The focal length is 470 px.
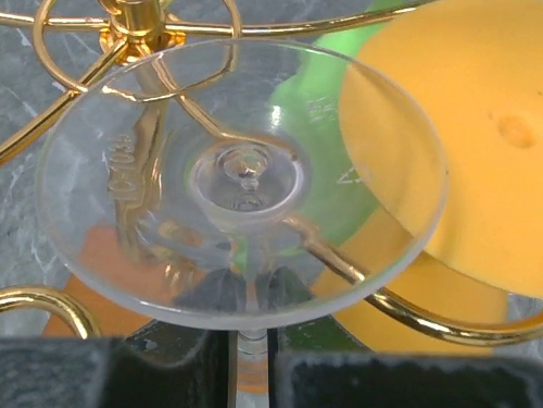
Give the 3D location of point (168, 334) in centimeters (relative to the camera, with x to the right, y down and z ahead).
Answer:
(-1.8, 2.3, 8.2)

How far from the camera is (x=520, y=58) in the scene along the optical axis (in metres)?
0.10

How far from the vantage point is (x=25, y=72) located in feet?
1.67

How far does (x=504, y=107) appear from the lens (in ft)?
0.32

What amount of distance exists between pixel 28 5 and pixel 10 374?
63.5 centimetres

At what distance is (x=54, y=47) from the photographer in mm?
530

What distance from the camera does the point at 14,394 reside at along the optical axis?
0.105 ft

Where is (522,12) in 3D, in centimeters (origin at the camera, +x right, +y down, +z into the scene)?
(5.9, -4.5, 10.8)

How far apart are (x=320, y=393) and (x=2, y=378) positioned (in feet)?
0.07

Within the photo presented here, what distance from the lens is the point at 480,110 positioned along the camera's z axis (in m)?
0.10

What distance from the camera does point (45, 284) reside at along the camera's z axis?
40.9cm

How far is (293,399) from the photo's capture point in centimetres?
3.2

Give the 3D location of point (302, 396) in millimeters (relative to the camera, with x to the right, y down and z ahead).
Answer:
(2, 13, 32)

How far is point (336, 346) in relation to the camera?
0.252 feet
